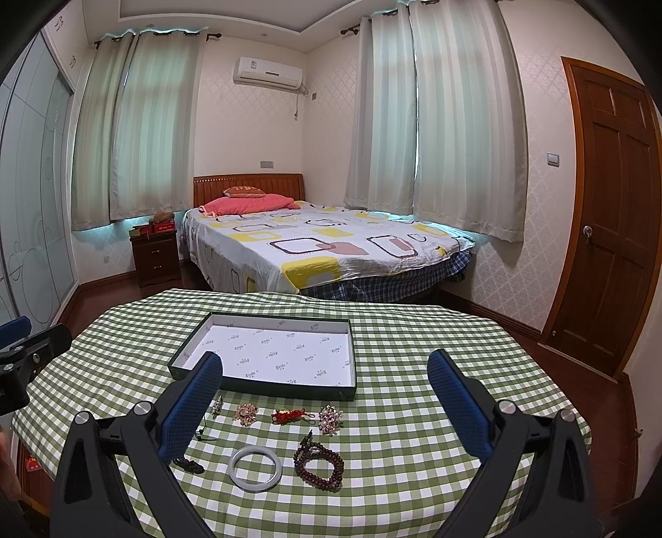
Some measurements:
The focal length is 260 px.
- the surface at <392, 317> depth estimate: 630 mm
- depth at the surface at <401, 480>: 238 mm
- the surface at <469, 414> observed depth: 70 mm
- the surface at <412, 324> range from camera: 611 mm
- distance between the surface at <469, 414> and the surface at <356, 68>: 3033 mm
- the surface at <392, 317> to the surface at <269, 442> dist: 439 mm
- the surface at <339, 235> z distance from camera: 1290 mm
